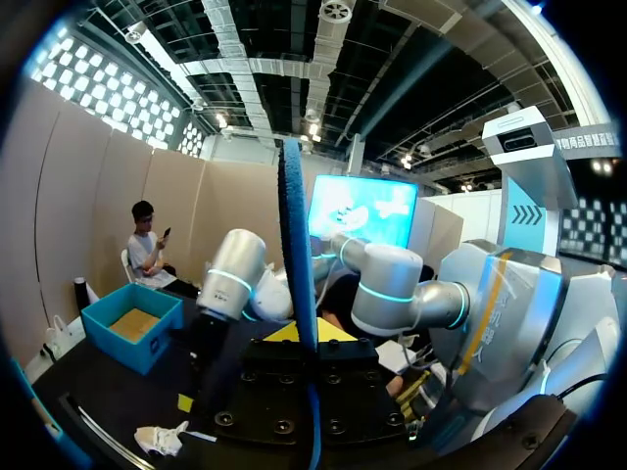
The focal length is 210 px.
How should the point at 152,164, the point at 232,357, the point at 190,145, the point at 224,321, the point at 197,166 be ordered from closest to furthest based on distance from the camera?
the point at 224,321, the point at 232,357, the point at 152,164, the point at 197,166, the point at 190,145

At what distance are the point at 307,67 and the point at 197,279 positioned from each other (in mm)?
4455

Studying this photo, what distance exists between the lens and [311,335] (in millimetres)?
85

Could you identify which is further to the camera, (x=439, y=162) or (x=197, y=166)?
(x=439, y=162)

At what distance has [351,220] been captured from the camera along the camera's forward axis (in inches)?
75.10

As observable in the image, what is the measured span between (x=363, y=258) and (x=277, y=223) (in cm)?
202.4

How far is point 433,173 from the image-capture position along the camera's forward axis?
6.82 meters

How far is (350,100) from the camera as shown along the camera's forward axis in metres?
4.93

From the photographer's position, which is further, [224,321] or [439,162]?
[439,162]

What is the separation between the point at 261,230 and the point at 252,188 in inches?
20.87

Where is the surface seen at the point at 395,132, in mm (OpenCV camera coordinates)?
(2727, -3503, 5744)

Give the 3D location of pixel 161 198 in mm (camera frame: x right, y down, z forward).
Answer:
(-1820, -500, 1985)

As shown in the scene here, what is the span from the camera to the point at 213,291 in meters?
0.34

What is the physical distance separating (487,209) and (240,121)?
7966mm

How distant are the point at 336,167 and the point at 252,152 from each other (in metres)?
3.39

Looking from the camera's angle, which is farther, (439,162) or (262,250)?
(439,162)

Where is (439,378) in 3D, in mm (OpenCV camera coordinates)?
(946, 1031, 1060)

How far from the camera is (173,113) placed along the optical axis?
15.665 ft

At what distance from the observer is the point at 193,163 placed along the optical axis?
2.28 m

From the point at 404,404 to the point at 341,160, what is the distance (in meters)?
7.88

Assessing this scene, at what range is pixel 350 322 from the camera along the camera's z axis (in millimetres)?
1333

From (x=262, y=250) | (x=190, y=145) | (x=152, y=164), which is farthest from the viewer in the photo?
(x=190, y=145)

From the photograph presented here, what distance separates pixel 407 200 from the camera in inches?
62.77
